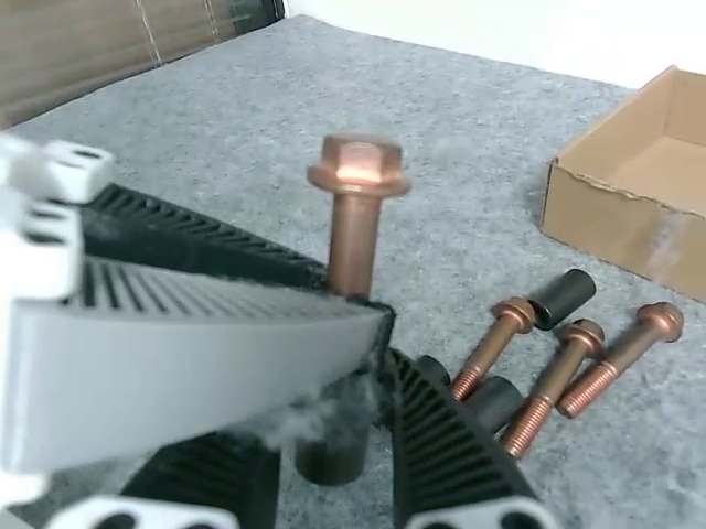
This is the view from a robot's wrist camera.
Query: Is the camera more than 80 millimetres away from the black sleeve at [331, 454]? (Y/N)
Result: Y
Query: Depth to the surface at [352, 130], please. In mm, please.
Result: 433 millimetres.
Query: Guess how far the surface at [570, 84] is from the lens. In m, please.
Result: It's roughly 0.451 metres from the lens.
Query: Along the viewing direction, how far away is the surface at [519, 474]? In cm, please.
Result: Close to 8.3 centimetres.
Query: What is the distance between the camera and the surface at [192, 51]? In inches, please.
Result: Roughly 26.2 inches from the viewpoint.
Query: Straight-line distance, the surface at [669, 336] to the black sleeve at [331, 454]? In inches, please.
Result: Around 7.3 inches, point to point.
